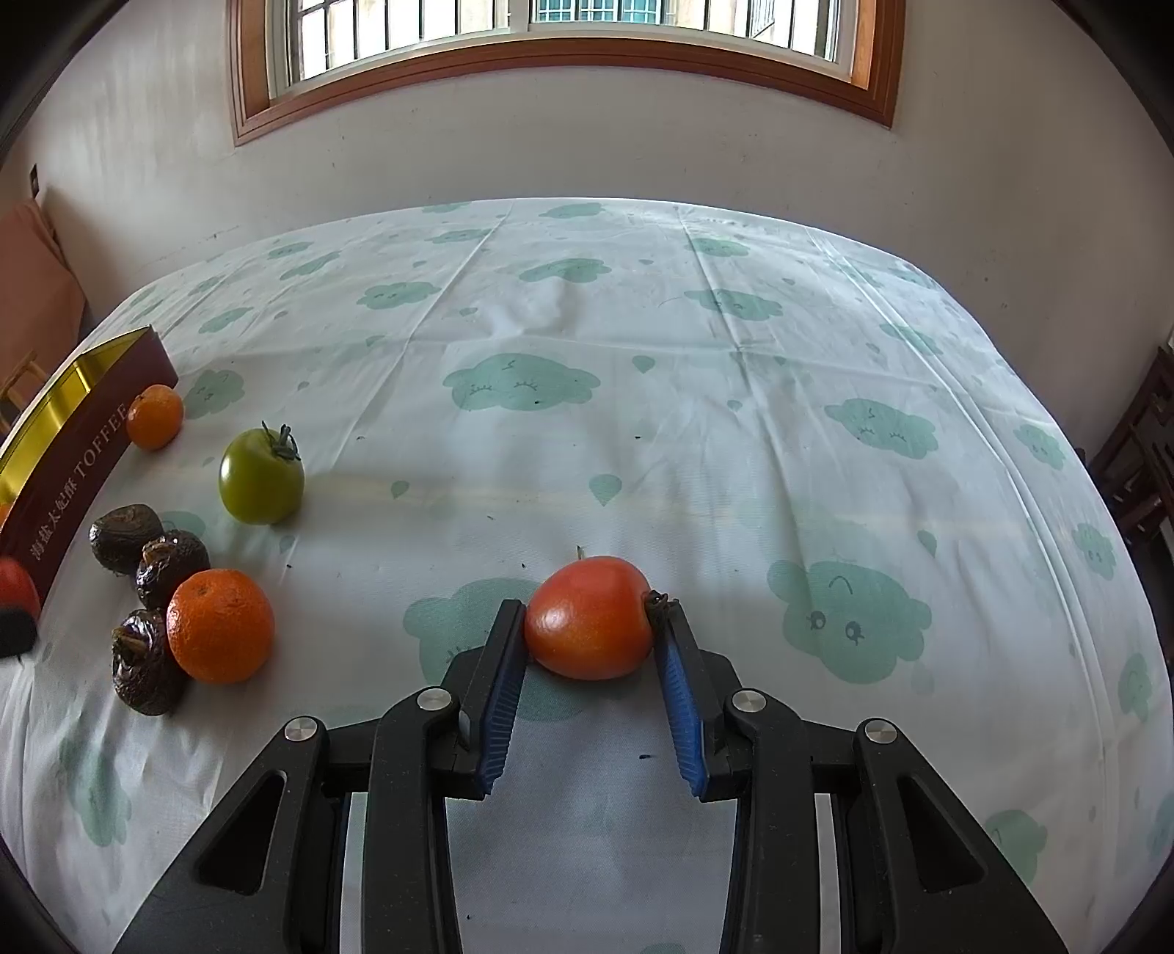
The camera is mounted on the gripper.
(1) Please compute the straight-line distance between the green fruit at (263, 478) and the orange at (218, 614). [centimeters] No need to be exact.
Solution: 6 centimeters
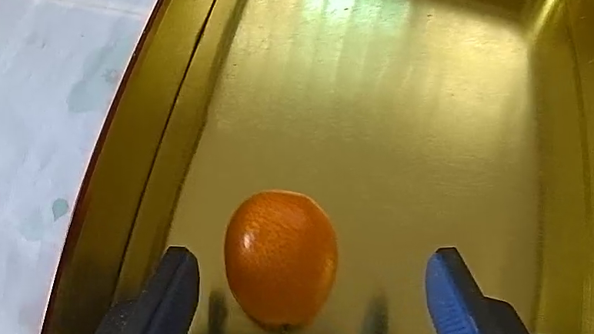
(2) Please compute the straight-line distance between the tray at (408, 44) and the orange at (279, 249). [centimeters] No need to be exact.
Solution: 12 centimeters
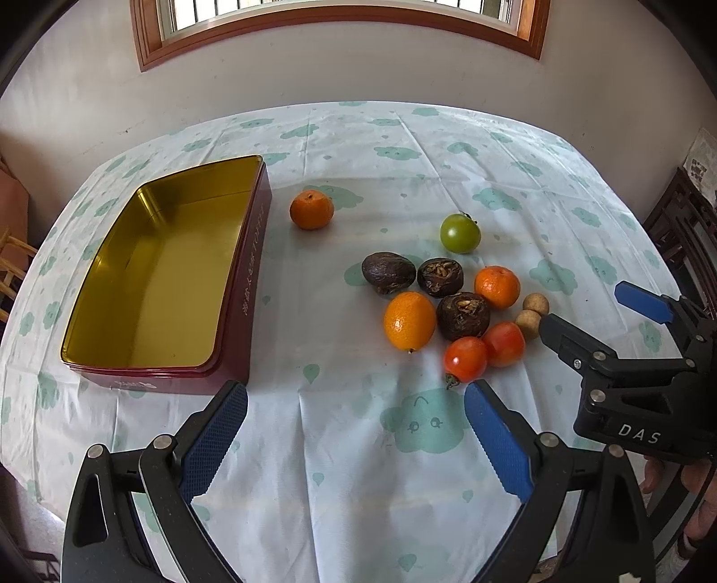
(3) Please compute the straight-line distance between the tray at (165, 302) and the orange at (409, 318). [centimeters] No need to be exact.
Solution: 21 centimeters
